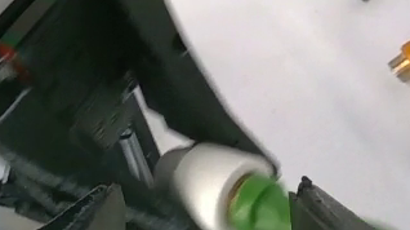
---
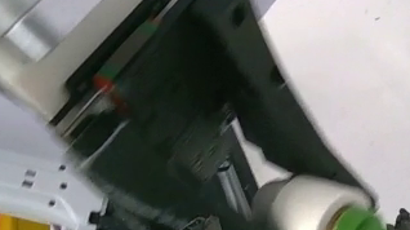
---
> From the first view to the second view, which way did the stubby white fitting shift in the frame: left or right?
right
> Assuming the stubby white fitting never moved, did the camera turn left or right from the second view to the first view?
right
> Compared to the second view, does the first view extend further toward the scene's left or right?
right
